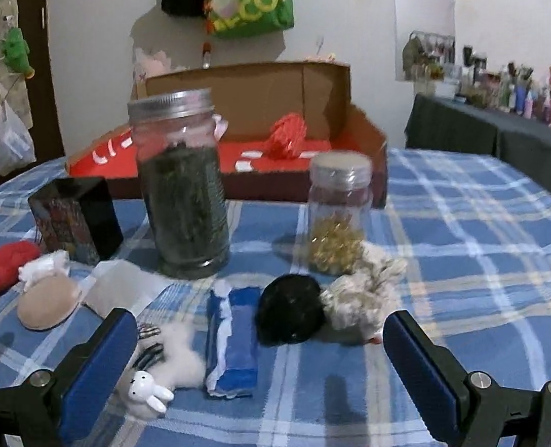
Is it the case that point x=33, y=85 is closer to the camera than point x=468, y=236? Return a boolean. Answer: False
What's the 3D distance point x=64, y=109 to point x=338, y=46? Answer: Roughly 1464 mm
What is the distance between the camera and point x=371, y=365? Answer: Roughly 146 mm
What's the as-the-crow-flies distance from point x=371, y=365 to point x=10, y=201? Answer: Roughly 503 mm
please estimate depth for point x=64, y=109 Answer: Roughly 1367 mm
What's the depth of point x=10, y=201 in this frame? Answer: Roughly 345 mm
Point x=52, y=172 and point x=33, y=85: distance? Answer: Roughly 1201 mm
